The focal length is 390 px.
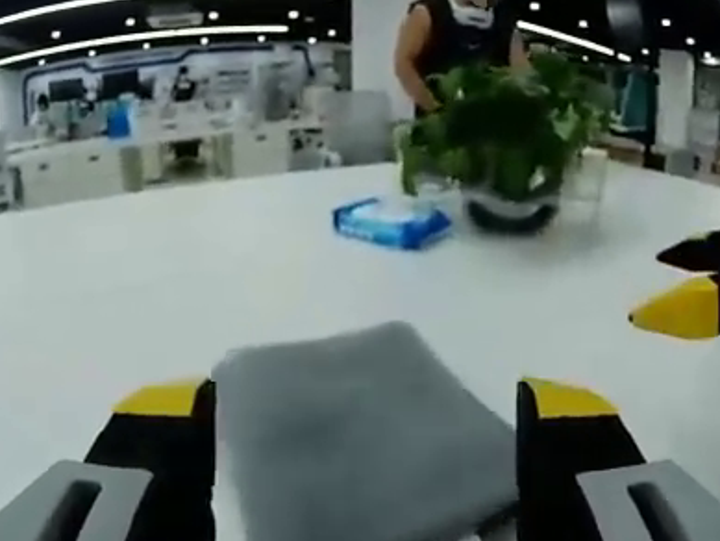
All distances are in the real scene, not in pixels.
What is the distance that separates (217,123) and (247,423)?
10.500 ft

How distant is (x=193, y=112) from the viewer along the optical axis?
2.919m

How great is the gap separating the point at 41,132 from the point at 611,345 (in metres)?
6.159

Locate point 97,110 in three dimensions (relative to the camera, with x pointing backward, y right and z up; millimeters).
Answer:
(-4253, -3708, 2105)

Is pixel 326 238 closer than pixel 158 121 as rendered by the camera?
Yes

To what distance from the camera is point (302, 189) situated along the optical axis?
3.011ft

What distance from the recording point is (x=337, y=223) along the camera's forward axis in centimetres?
64.1

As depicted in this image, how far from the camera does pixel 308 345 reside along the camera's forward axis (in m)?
0.289

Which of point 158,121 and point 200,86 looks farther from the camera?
point 200,86

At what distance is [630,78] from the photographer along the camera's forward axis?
1336 millimetres

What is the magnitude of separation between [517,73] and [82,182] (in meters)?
2.568

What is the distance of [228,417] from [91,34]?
6.799 meters

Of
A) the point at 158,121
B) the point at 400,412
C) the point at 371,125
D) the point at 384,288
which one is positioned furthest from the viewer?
the point at 158,121

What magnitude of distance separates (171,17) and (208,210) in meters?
5.811

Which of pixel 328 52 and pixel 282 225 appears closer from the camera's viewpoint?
pixel 282 225

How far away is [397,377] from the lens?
10.22 inches

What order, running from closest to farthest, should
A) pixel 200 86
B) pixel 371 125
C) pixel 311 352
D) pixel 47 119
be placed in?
pixel 311 352 → pixel 371 125 → pixel 47 119 → pixel 200 86

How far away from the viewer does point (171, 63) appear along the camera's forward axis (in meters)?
4.806

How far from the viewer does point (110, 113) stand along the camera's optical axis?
2559 mm

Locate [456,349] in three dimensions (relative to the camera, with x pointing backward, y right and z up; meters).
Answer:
(-0.352, 0.088, -0.074)

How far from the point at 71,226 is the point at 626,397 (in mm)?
941

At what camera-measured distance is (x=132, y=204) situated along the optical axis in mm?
811

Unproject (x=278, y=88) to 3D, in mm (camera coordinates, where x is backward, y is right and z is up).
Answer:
(-3206, -740, 1622)
